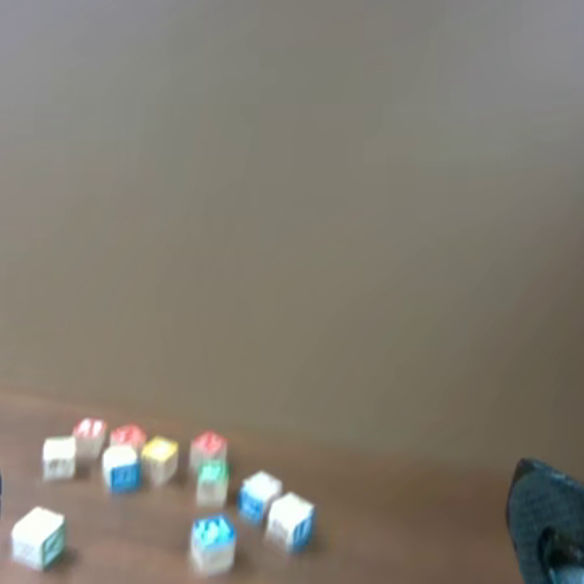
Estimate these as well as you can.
[INFO] the pale wooden cube at [38, 534] sideways distance from gripper: left 17.9cm
[INFO] Image up/down needed from the gripper's centerline for the pale wooden cube at [38, 534]: down
[INFO] axial distance tip to the pale wooden cube at [38, 534]: 23.3cm
